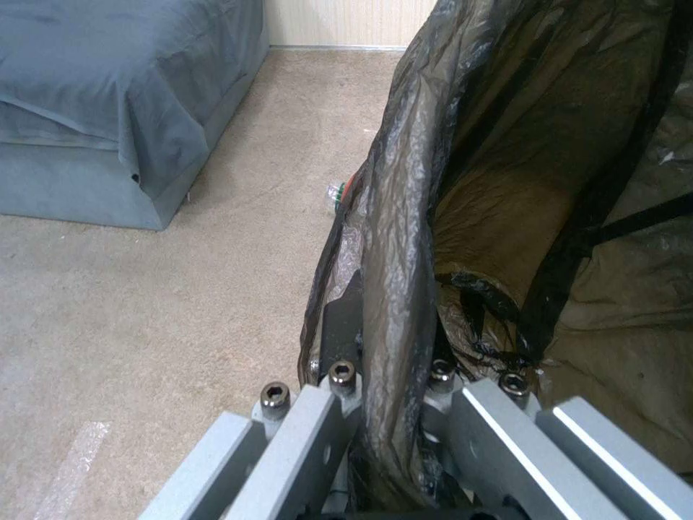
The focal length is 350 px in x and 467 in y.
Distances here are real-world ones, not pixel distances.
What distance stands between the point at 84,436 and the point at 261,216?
1.502 ft

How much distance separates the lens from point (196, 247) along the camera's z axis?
0.785m

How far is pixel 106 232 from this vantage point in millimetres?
819

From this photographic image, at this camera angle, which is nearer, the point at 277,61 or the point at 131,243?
the point at 131,243

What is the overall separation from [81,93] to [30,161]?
241mm

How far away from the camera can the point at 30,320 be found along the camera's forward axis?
2.263 ft

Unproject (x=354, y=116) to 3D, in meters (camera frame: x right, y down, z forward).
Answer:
(0.025, -0.328, 1.050)

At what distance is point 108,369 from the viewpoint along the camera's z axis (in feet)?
2.047

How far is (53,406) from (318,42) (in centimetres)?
115.2

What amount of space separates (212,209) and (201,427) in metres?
0.423

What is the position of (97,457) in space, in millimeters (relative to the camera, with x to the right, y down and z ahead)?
(-385, 225, 542)

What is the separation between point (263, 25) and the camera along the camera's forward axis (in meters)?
1.166

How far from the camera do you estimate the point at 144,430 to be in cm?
56.3

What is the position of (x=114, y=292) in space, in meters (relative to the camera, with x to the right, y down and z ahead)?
(-0.477, 0.044, 0.722)

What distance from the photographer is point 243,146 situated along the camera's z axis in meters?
0.981

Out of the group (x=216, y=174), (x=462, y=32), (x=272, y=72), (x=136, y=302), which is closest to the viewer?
(x=462, y=32)

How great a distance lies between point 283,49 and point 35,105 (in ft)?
2.847

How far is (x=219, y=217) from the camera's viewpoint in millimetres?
837

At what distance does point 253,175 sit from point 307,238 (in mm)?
241

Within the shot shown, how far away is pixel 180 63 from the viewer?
0.716 meters

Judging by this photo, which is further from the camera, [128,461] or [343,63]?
[343,63]

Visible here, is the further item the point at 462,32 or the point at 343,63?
the point at 343,63

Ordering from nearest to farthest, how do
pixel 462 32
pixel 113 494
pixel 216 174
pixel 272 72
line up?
pixel 462 32 → pixel 113 494 → pixel 216 174 → pixel 272 72
